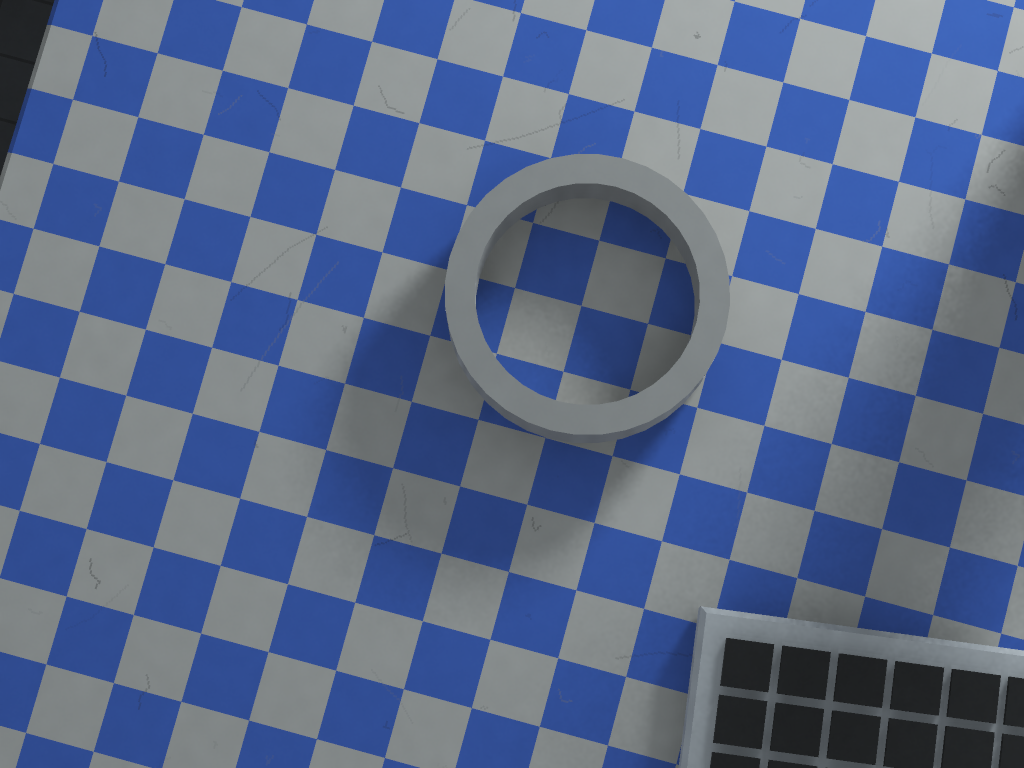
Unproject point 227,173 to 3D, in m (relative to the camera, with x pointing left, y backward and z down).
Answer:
(0.099, -0.872, -0.074)

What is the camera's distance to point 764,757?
0.83 meters

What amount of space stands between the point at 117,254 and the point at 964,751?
334mm

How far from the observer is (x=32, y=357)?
863 mm

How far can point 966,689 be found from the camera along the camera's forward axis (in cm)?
83.0

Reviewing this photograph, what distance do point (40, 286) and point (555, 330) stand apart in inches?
7.06

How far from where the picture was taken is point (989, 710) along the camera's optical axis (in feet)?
2.72

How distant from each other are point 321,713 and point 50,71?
24.4 centimetres

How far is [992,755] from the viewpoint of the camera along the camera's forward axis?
2.723ft

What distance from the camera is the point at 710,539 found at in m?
0.85

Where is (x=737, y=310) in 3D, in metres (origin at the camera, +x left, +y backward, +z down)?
(-0.078, -0.865, -0.025)

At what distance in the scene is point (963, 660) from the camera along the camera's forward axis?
0.83 m

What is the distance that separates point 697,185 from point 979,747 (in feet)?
0.70

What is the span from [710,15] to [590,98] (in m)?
0.05

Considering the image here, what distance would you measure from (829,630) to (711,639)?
40mm

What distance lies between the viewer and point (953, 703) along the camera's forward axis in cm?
82.9

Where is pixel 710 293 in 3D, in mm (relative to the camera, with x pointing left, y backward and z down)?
(-67, -842, -31)

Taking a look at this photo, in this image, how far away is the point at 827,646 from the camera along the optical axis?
0.83m
